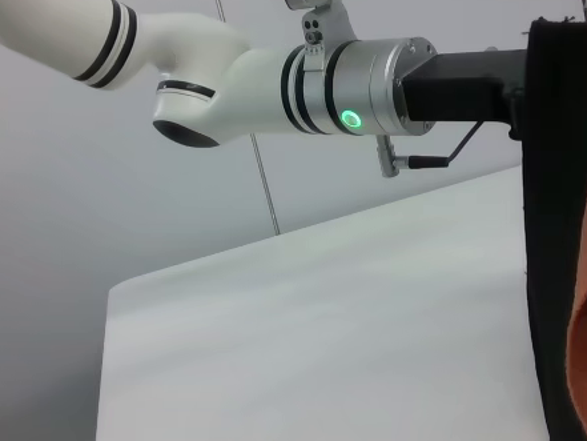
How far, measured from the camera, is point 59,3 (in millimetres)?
514

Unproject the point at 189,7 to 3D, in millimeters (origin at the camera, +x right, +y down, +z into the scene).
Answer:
(-109, -223, 843)

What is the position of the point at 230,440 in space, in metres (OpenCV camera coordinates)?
(-0.039, 0.136, 0.508)

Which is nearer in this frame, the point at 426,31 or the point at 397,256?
the point at 397,256

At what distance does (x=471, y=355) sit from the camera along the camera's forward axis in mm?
538

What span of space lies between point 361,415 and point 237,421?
8.3 centimetres

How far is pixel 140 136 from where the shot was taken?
87.6cm

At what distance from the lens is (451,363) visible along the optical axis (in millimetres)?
533

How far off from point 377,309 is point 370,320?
0.066 ft

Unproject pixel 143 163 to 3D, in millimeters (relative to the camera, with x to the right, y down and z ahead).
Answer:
(-164, -63, 884)

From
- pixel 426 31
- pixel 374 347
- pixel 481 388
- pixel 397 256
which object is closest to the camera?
pixel 481 388

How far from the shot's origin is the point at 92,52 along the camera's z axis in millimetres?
534

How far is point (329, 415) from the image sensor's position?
50.9 cm

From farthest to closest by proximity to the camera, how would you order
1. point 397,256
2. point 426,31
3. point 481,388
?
point 426,31
point 397,256
point 481,388

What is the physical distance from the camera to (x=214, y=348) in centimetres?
65.4

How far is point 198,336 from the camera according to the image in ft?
2.248

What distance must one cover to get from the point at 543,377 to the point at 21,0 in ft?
1.230

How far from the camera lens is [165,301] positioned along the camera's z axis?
79.8 cm

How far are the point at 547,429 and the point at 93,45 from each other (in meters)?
0.362

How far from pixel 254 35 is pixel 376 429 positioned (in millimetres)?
507

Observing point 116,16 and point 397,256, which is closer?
point 116,16

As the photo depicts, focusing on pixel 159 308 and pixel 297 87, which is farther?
pixel 159 308

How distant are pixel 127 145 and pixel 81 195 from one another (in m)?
0.074
